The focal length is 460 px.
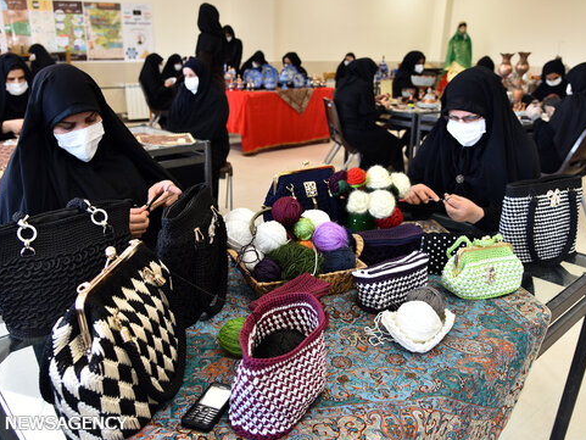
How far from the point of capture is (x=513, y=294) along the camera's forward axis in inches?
48.3

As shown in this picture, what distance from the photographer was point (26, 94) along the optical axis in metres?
3.33

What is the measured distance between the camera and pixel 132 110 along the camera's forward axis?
8.10 metres

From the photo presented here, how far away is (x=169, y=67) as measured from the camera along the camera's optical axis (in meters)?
6.84

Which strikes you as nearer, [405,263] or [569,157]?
[405,263]

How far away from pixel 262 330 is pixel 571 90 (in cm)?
418

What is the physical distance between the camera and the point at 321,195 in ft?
4.81

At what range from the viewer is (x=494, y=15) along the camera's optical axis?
11045mm

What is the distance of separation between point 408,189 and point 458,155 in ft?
1.98

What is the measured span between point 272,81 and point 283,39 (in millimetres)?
3521

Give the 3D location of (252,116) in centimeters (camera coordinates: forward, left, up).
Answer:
(607, 53, 136)

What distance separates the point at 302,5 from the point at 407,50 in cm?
369

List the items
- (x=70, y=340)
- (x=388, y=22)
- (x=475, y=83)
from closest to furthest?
1. (x=70, y=340)
2. (x=475, y=83)
3. (x=388, y=22)

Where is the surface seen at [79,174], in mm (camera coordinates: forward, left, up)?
(1643, 770, 162)

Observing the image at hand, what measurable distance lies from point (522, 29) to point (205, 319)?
11.8 m

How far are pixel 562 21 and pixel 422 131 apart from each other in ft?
23.9

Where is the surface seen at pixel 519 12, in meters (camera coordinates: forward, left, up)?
(10.55, -5.04, 4.61)

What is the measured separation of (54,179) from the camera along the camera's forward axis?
1.58 meters

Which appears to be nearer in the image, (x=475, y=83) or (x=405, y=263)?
(x=405, y=263)

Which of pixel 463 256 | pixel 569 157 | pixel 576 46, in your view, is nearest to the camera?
pixel 463 256

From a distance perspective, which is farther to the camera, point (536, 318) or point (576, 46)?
point (576, 46)

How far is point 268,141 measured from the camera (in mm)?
6426

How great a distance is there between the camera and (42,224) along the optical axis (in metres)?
0.90
